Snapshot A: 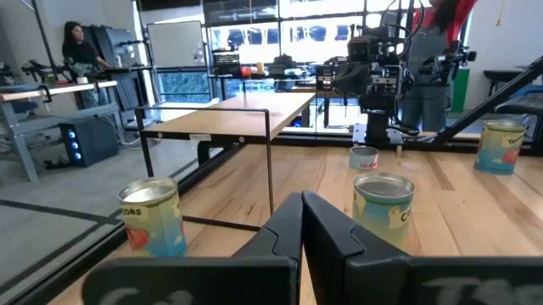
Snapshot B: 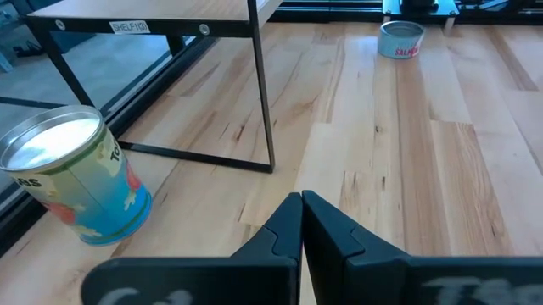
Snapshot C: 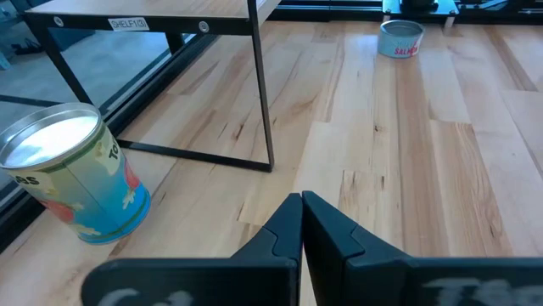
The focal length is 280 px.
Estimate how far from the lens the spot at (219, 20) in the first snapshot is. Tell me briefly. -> 386 centimeters.
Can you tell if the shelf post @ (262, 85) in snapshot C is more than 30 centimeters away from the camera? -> No
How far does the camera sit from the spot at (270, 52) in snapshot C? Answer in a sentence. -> The spot at (270, 52) in snapshot C sits about 46 centimeters away.
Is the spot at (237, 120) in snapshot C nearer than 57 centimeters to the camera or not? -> Yes
